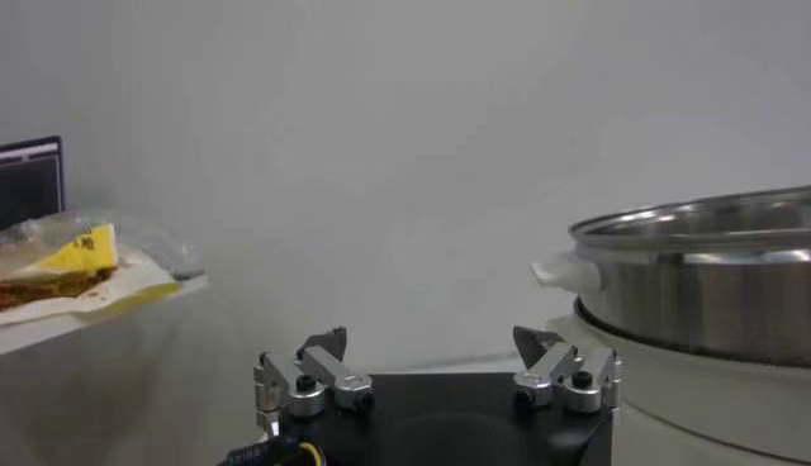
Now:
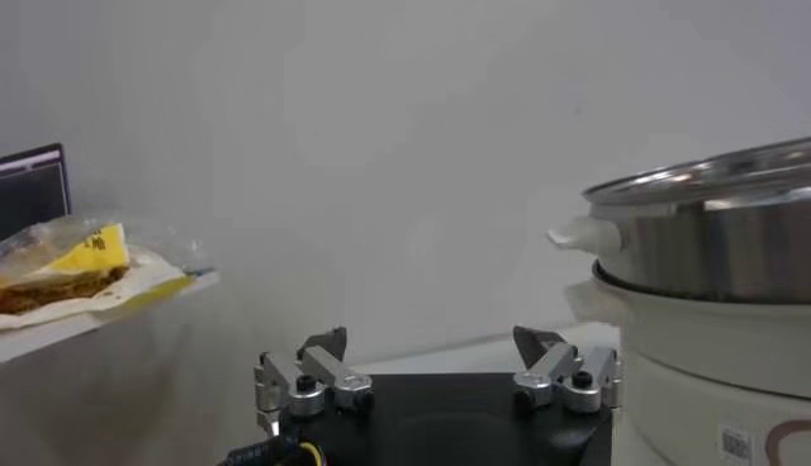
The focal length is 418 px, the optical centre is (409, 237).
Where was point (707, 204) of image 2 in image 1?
[686, 257]
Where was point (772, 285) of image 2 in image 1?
[743, 343]
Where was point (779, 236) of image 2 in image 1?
[752, 296]
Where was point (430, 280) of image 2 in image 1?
[418, 298]
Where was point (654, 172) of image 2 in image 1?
[640, 211]
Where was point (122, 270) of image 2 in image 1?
[110, 270]
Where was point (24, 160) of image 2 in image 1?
[22, 150]
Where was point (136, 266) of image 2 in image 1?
[124, 266]
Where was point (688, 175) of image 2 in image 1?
[674, 216]
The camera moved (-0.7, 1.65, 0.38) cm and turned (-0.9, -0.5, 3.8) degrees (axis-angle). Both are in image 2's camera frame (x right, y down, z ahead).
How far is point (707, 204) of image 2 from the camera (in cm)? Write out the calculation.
In image 1: (686, 257)
Lens distortion: small
Without the rotation = (686, 257) rotated by (0.9, 0.5, -3.8) degrees = (692, 232)
Parallax in y = 232 - 204 = 28 px
Pixels from centre = 232 - 237 = -5 px
Depth = (focal length · move down - pixels from centre · move ahead) / parallax = (418 · 1.65 - (-5) · 0.38) / 28 = (689.7 - (-1.9)) / 28 = 691.6 / 28 = 24.7 cm
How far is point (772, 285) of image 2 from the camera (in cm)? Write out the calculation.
In image 1: (743, 343)
Lens distortion: small
Without the rotation = (743, 343) rotated by (0.9, 0.5, -3.8) degrees = (754, 314)
Parallax in y = 314 - 285 = 29 px
Pixels from centre = 314 - 237 = 77 px
Depth = (focal length · move down - pixels from centre · move ahead) / parallax = (418 · 1.65 - 77 · 0.38) / 29 = (689.7 - 29.26) / 29 = 660.44 / 29 = 22.8 cm
